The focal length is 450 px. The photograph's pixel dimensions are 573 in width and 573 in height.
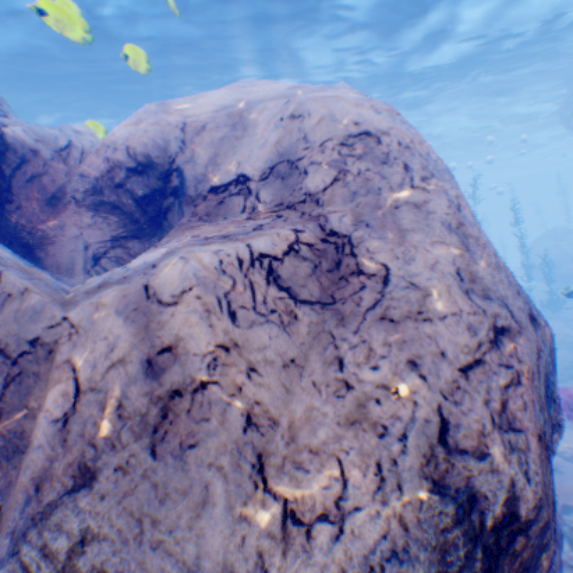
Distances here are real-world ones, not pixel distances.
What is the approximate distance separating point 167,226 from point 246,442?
351cm

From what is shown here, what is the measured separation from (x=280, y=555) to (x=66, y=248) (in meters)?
4.15

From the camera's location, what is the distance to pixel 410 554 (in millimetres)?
2599

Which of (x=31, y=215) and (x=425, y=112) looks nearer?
(x=31, y=215)

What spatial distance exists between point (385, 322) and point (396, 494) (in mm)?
1123

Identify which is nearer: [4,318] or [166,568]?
[166,568]

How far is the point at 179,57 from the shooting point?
1756 centimetres

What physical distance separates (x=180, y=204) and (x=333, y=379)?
3084 millimetres

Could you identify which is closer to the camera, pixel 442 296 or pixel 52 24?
pixel 442 296

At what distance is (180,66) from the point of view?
18.4 meters

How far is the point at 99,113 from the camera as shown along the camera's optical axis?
2279cm

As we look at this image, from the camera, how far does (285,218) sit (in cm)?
416

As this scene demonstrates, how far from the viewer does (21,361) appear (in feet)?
11.5

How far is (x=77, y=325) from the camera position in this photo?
3.38 m

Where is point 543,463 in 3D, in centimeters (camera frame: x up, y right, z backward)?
(-118, 174, -323)

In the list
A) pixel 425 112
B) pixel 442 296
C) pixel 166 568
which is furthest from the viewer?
pixel 425 112

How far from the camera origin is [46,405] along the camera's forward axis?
3.14 metres

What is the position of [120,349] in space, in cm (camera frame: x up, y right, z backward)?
(-43, -117, -318)

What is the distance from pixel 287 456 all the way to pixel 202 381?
0.71 m

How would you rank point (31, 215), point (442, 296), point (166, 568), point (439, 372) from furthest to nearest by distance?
point (31, 215) → point (442, 296) → point (439, 372) → point (166, 568)

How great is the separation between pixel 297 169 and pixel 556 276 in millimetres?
27434

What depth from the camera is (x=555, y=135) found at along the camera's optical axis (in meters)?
43.5

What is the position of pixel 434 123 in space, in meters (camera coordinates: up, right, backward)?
(12.53, 11.24, -33.13)
